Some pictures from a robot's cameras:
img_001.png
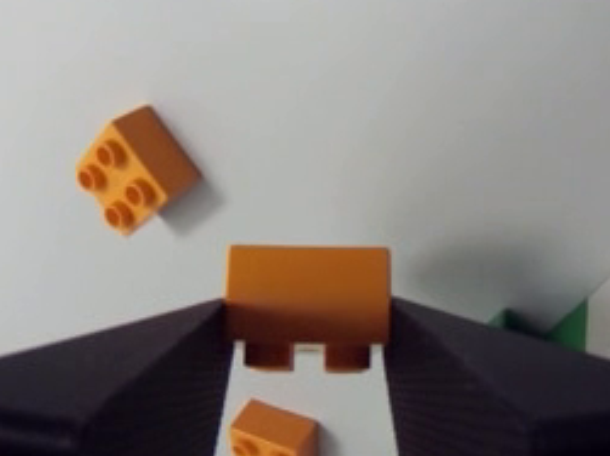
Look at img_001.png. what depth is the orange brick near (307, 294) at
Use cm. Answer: About 10.8 centimetres.
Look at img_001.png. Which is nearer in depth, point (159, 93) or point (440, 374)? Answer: Point (440, 374).
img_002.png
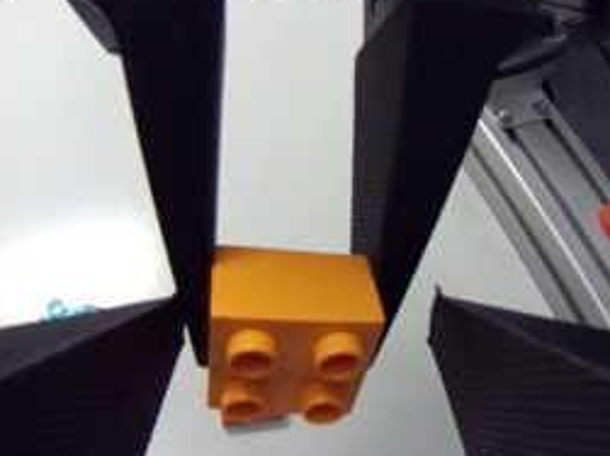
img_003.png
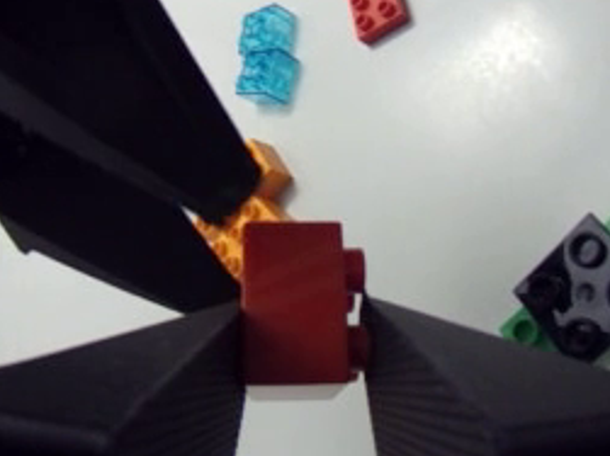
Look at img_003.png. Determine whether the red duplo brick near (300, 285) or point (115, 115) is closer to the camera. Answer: Point (115, 115).
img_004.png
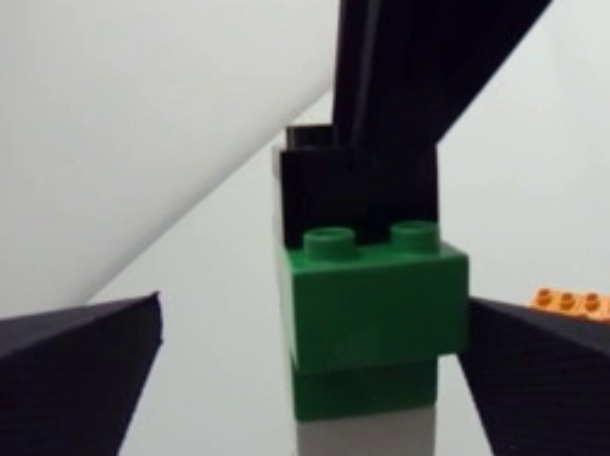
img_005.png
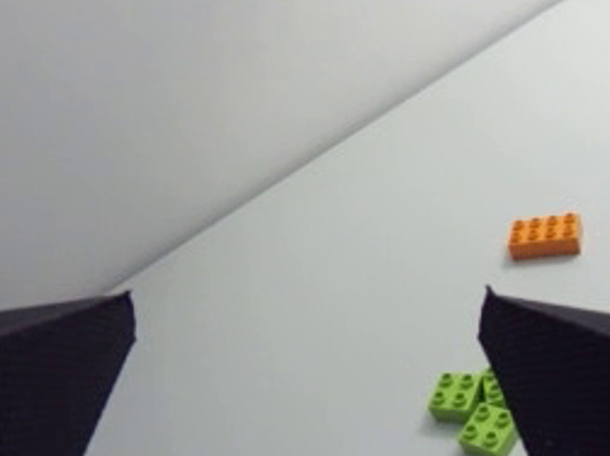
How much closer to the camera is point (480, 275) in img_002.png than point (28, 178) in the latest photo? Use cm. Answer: 39.2 centimetres.
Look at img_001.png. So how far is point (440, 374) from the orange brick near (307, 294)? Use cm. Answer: About 4.2 centimetres.
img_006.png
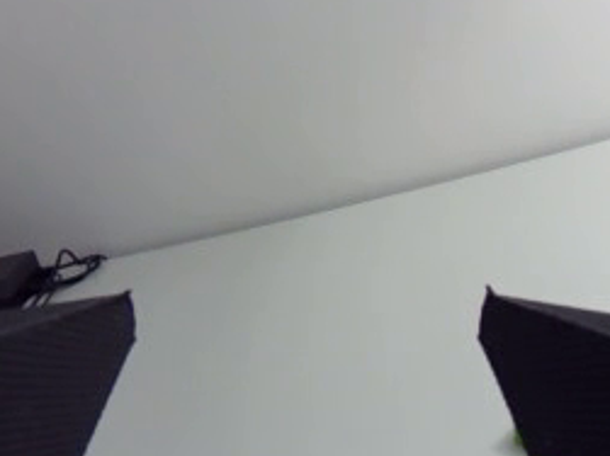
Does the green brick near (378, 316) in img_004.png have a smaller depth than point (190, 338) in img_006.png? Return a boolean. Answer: True
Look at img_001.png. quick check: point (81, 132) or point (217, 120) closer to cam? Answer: Point (217, 120).
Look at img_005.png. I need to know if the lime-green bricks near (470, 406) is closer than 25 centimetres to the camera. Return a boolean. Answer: False
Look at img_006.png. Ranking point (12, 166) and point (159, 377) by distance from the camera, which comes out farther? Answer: Point (12, 166).
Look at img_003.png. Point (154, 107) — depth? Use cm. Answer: About 8.9 centimetres.
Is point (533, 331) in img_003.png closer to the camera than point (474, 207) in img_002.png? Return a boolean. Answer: True
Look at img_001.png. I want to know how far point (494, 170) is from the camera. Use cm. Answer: About 13.8 centimetres.
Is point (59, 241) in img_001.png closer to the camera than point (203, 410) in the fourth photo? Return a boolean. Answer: True
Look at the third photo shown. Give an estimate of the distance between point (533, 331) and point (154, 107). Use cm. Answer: About 12.7 centimetres.
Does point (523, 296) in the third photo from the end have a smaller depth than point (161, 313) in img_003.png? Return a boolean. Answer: True
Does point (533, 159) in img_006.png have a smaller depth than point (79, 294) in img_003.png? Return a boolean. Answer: False
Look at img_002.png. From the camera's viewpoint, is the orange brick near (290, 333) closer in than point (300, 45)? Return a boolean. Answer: True
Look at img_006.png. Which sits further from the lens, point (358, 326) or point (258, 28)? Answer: Point (258, 28).
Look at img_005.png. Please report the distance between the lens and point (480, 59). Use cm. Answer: About 85.4 centimetres.
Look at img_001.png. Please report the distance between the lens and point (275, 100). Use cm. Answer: About 15.7 centimetres.
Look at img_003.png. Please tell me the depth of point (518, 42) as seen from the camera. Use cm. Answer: About 23.8 centimetres.
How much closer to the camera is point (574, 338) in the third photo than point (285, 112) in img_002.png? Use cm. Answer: 24.2 centimetres.
